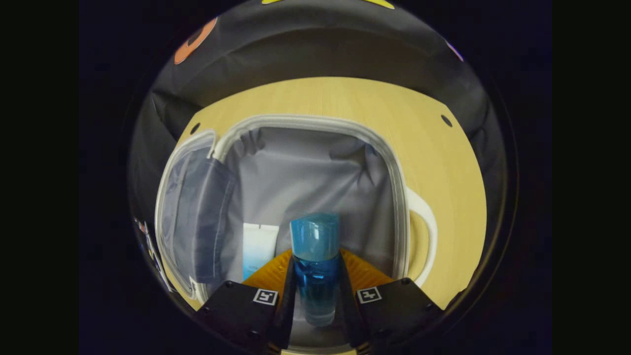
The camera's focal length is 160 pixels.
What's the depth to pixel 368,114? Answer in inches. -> 12.0 inches
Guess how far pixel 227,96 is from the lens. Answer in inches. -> 15.6 inches
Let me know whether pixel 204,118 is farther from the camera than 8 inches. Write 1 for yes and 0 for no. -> 1
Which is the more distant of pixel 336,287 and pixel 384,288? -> Pixel 336,287
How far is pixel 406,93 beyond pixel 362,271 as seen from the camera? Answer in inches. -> 9.8 inches
